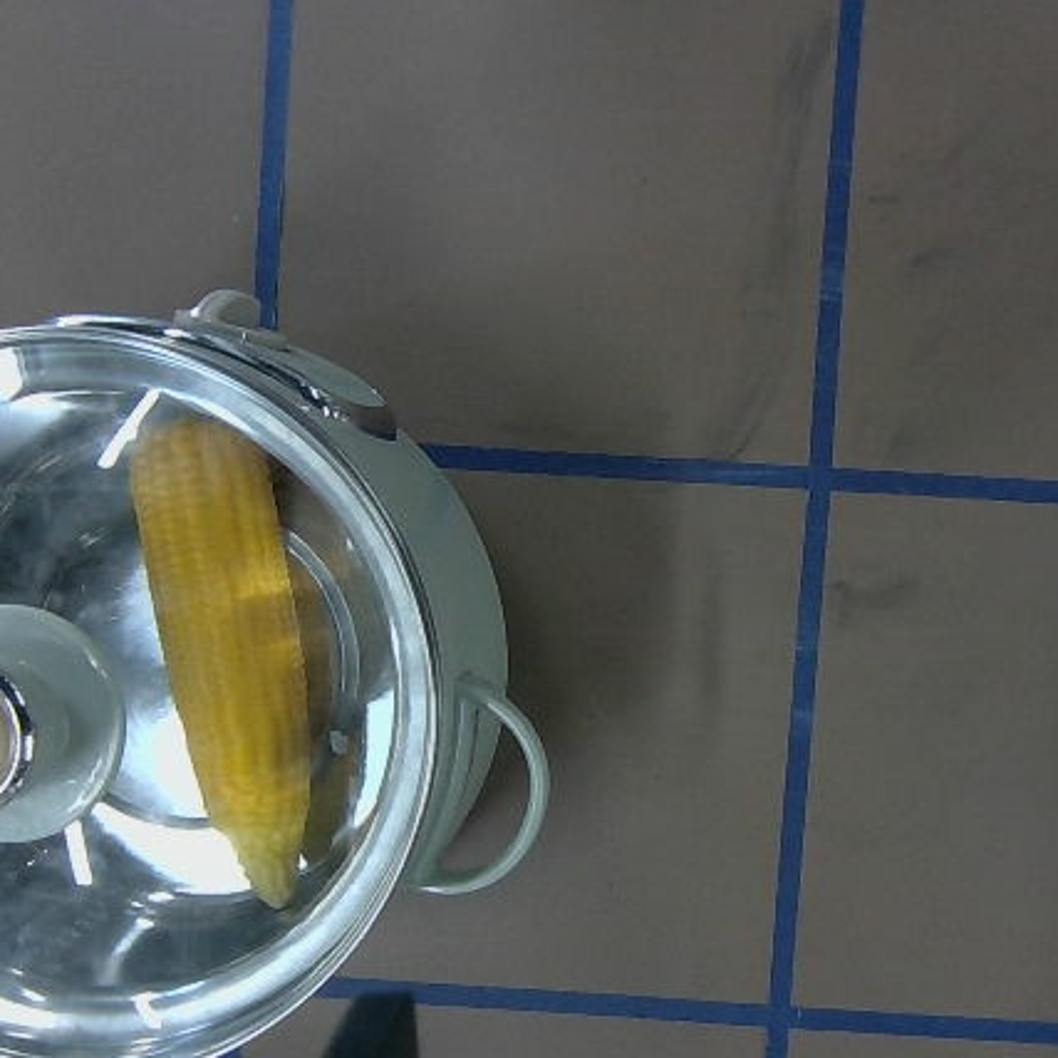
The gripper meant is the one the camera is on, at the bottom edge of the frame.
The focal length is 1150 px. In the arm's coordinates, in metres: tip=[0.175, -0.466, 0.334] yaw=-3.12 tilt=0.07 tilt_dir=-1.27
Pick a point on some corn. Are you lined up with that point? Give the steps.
Corn: pixel (201, 479)
Spot straight below the gripper: (719, 703)
Error right in the picture ≈ -0.178 m
Error up in the picture ≈ 0.091 m
Picture right, in the arm's axes = (cos(yaw), sin(yaw)) = (cos(-3.12), sin(-3.12)) = (-1.000, -0.022)
Picture up, in the arm's axes = (-sin(yaw), cos(yaw)) = (0.022, -1.000)
Move = error right × picture right + error up × picture up = -0.178 × (-1.000, -0.022) + 0.091 × (0.022, -1.000) = (0.180, -0.087) m
Target = tip + move = (0.175, -0.466) + (0.180, -0.087) = (0.355, -0.553) m
Distance to move = √(0.180² + (-0.087)²) = 0.200 m
Lined up (within 0.02 m)? 0.200 ≥ 0.02, so no
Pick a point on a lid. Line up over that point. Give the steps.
Lid: pixel (157, 665)
Spot straight below the gripper: (719, 703)
Error right in the picture ≈ -0.206 m
Error up in the picture ≈ 0.025 m
Picture right, in the arm's axes = (cos(yaw), sin(yaw)) = (cos(-3.12), sin(-3.12)) = (-1.000, -0.022)
Picture up, in the arm's axes = (-sin(yaw), cos(yaw)) = (0.022, -1.000)
Move = error right × picture right + error up × picture up = -0.206 × (-1.000, -0.022) + 0.025 × (0.022, -1.000) = (0.207, -0.020) m
Target = tip + move = (0.175, -0.466) + (0.207, -0.020) = (0.382, -0.486) m
Distance to move = √(0.207² + (-0.020)²) = 0.208 m
Lined up already (within 0.02 m)? 0.208 ≥ 0.02, so no
